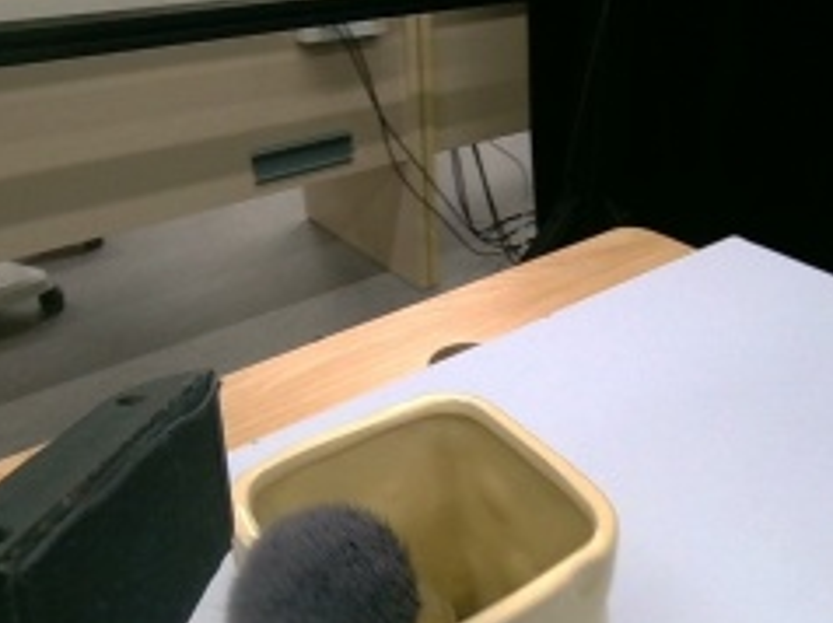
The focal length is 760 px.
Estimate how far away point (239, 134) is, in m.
1.374
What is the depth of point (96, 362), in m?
1.548
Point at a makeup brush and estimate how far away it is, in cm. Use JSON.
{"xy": [323, 593], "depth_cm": 12.6}
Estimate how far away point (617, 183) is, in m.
1.394
